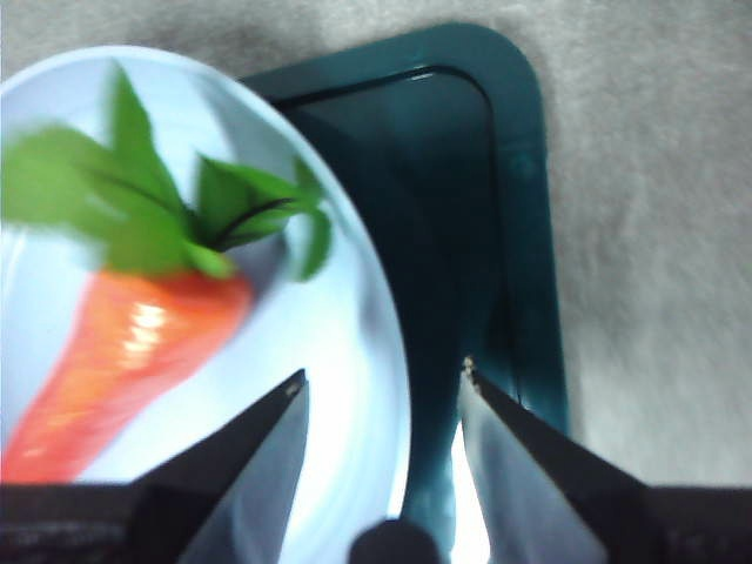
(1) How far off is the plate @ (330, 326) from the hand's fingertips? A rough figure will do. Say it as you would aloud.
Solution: Five centimetres.
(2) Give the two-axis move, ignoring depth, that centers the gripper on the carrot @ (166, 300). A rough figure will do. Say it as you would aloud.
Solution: Left by six centimetres, up by two centimetres.
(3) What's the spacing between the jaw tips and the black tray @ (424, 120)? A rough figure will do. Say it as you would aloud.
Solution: Eight centimetres.
